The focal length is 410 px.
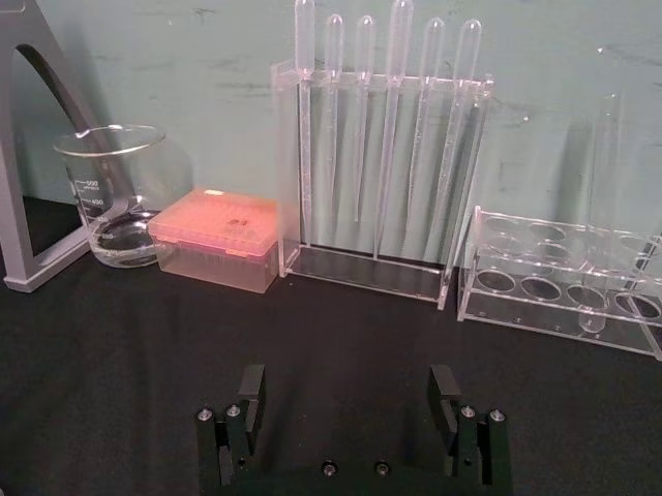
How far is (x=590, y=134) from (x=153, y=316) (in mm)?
380

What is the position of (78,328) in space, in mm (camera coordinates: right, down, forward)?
(-200, 64, 323)

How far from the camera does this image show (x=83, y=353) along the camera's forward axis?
30.0 centimetres

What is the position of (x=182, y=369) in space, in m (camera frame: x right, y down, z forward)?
(-0.105, 0.087, 0.291)

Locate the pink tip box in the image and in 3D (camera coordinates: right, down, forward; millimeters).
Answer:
(216, 237), at (-97, -10, 355)

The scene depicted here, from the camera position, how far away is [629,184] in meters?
0.327

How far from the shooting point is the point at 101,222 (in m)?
0.366

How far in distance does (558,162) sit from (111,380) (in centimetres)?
38.1

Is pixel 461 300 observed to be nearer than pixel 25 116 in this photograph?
Yes

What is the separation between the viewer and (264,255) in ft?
1.140

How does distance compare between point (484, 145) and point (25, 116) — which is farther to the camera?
point (25, 116)

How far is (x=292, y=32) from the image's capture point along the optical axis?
0.337 metres

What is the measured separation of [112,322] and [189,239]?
9.2cm

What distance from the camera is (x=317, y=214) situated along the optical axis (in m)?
0.418

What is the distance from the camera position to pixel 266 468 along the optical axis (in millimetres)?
232

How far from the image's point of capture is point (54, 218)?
0.473 m

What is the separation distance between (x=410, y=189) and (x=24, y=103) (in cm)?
43.6

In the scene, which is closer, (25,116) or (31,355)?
(31,355)
